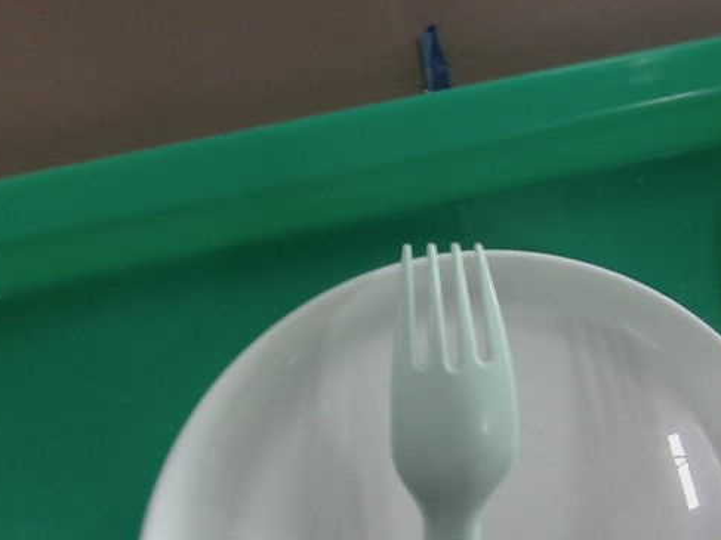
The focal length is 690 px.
Checking: how far is point (588, 147) from point (604, 469) (cm)?
Answer:
8.9 centimetres
Checking: how far is point (711, 305) from point (367, 306) (cm)?
Answer:
10.3 centimetres
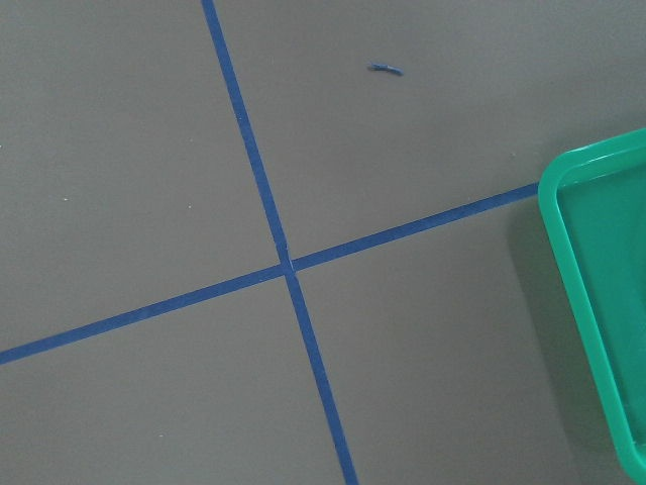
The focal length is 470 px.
Checking: how far is point (245, 283) from point (44, 448) (cm)?
Answer:
21.5 centimetres
Checking: how far is point (427, 465) from point (288, 363) (cm)?
Answer:
14.1 centimetres
